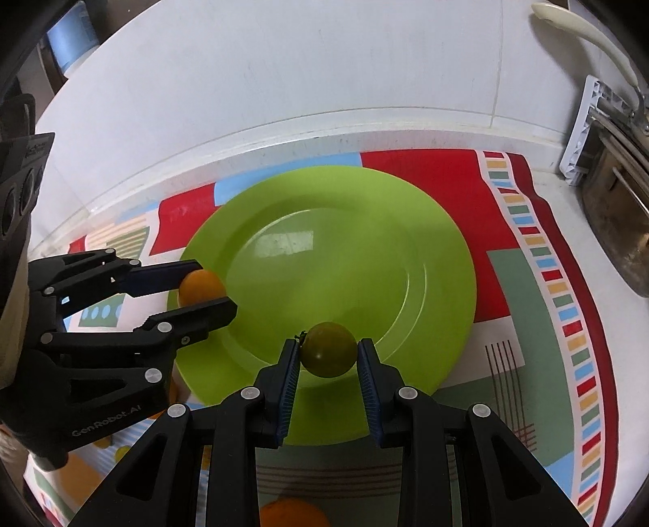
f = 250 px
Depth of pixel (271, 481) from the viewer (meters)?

0.11

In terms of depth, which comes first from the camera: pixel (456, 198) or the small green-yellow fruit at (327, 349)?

small green-yellow fruit at (327, 349)

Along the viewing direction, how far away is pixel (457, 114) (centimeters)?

19

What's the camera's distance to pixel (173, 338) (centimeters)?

9

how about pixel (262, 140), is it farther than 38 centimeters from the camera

no

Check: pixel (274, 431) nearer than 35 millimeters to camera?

no

